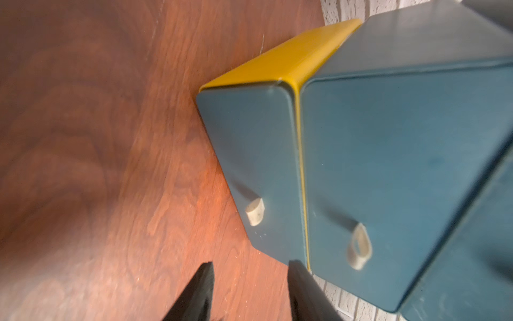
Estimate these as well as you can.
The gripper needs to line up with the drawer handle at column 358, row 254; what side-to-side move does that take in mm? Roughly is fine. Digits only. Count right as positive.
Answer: 58
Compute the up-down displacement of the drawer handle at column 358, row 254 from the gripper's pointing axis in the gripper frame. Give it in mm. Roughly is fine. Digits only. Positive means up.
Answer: 3
